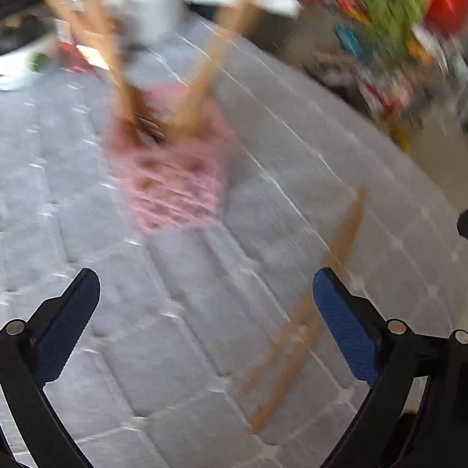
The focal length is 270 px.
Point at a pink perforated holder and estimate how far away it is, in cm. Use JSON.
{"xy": [172, 183], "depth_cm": 18.1}
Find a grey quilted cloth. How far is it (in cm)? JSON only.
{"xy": [148, 396], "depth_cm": 15.2}
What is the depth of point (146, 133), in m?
0.190
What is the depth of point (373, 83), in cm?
44.4
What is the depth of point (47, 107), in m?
0.320
